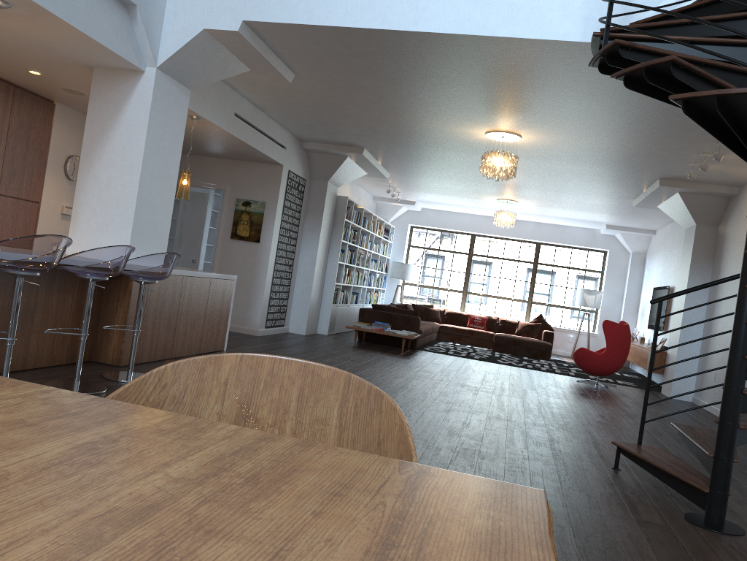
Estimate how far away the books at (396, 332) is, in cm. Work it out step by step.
Endpoints: (385, 331), (410, 333)
Physical span ~ 40.6 cm
Span in pixels = sqrt((410 - 385)**2 + (333 - 331)**2) = 25 px
Focal length ~ 650 px
Distance from the camera = focal length * physical span / span in pixels = 650 * 40.6 / 25 = 1055.6 cm
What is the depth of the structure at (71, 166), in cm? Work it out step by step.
Endpoints: (74, 155), (70, 180)
Physical span ~ 30.6 cm
Span in pixels = sqrt((74 - 70)**2 + (180 - 155)**2) = 25 px
Distance from the camera = focal length * physical span / span in pixels = 650 * 30.6 / 25 = 795.6 cm
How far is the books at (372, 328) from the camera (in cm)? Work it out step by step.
Endpoints: (360, 326), (385, 328)
Physical span ~ 39.3 cm
Span in pixels = sqrt((385 - 360)**2 + (328 - 326)**2) = 25 px
Distance from the camera = focal length * physical span / span in pixels = 650 * 39.3 / 25 = 1021.8 cm
